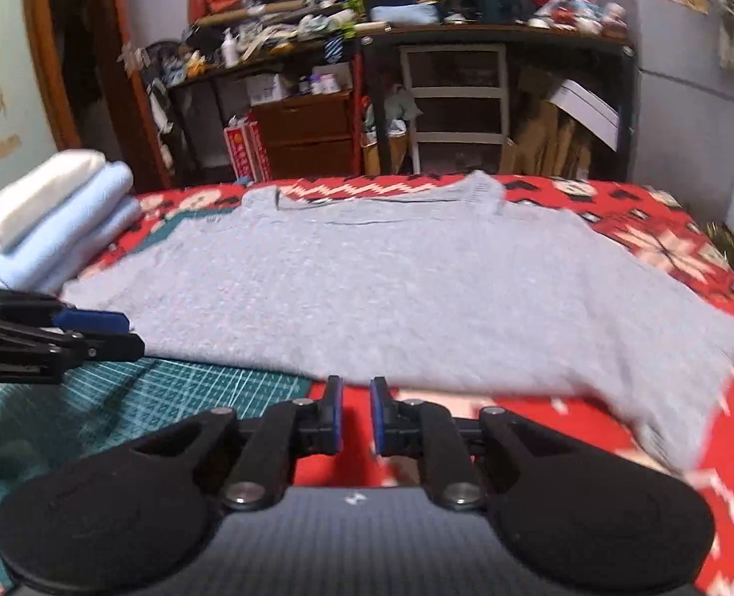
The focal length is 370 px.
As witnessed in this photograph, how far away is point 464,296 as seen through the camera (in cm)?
23.5

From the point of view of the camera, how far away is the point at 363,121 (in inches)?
54.89

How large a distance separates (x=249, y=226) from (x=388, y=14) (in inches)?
45.80

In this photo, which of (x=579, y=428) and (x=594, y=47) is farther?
(x=594, y=47)

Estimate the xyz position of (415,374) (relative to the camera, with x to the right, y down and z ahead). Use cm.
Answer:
(2.6, 4.0, 19.3)

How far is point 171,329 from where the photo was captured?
9.72 inches

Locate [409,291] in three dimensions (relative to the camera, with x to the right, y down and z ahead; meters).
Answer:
(0.028, -0.004, 0.246)

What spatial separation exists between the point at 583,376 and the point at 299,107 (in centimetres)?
161.5

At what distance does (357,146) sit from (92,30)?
2.408 meters

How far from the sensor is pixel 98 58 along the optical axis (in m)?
1.752

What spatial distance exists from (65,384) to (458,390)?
0.928 ft

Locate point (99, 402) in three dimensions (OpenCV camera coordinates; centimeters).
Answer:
(-18.2, 7.3, 19.8)

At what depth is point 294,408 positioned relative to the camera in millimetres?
95

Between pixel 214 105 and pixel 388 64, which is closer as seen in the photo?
pixel 388 64

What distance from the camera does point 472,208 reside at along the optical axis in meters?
0.321

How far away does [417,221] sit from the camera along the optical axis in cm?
31.3

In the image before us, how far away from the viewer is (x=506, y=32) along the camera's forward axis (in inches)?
37.20

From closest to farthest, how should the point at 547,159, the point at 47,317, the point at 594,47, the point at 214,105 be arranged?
the point at 47,317
the point at 594,47
the point at 547,159
the point at 214,105

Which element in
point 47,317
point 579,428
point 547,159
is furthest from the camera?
point 547,159

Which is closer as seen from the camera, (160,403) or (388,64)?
(160,403)

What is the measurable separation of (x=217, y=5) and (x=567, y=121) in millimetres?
1738

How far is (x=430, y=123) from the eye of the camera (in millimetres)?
1556

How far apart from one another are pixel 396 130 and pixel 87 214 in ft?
4.183
